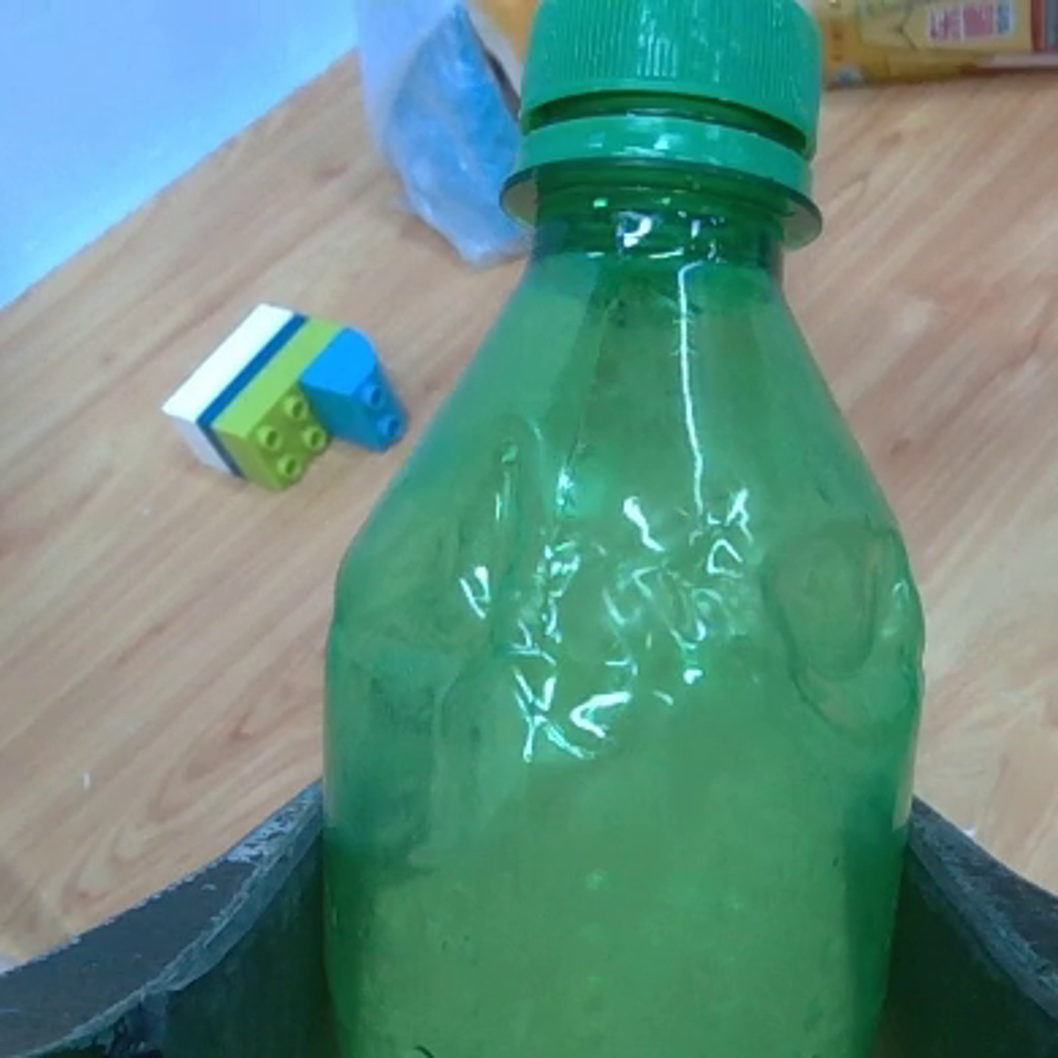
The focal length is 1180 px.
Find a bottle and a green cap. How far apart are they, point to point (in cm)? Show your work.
Bottle: at (628, 636), depth ≈ 9.7 cm
Green cap: at (668, 80), depth ≈ 10.1 cm
Difference in the image plane ≈ 4.8 cm
Depth difference = 10.1 - 9.7 = 0.4 cm
Straight-line distance = √(difference in the image plane² + depth difference²) = √(4.8² + 0.4²) = 4.8 cm
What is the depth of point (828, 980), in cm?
10.5
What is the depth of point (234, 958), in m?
0.088
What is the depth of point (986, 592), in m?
0.365
